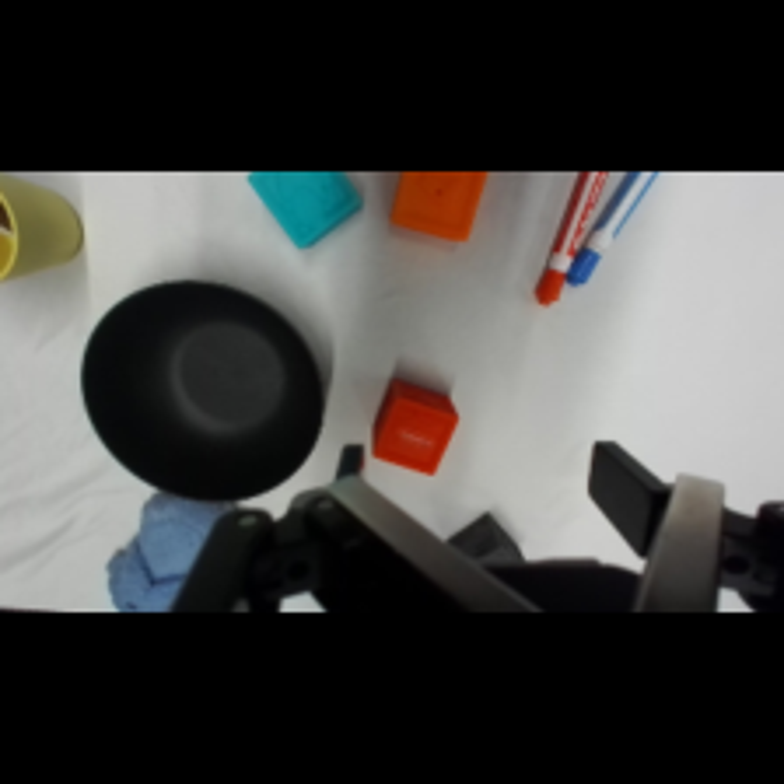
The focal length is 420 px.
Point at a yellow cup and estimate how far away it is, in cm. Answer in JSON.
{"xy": [40, 229], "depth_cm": 28.6}
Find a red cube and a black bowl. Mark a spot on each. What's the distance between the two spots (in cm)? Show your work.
Red cube: pixel (414, 428), depth ≈ 34.7 cm
Black bowl: pixel (201, 390), depth ≈ 37.4 cm
Difference across the image ≈ 19.0 cm
Depth difference = 37.4 - 34.7 = 2.7 cm
Straight-line distance = sqrt(difference across the image^2 + depth difference^2) = sqrt(19.0^2 + 2.7^2) = 19.2 cm
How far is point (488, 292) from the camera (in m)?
0.363
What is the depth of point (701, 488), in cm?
10.6
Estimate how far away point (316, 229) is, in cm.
29.5
